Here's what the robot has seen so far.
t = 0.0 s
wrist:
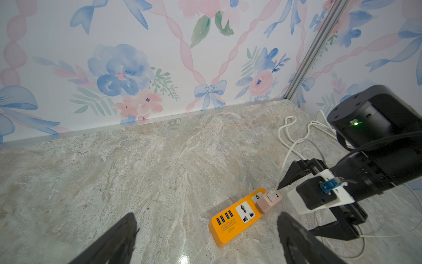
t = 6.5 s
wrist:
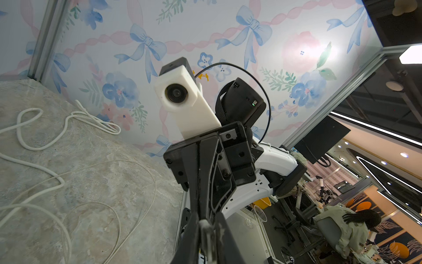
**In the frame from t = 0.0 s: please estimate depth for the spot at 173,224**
approx. 31.2 centimeters

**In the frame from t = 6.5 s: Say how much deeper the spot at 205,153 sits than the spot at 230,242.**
approx. 7.6 centimeters

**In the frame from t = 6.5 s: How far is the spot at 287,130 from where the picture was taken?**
approx. 67.4 centimeters

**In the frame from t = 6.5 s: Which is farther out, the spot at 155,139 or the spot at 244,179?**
the spot at 155,139

